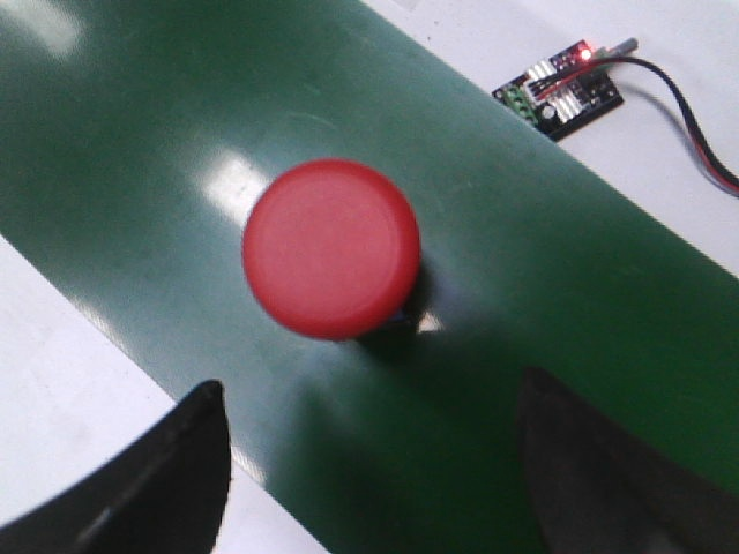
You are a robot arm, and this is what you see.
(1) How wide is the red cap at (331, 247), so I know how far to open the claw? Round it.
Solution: My estimate is 0.04 m.
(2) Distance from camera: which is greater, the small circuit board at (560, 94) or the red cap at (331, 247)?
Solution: It's the small circuit board.
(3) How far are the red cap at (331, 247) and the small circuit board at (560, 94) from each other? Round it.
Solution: roughly 0.18 m
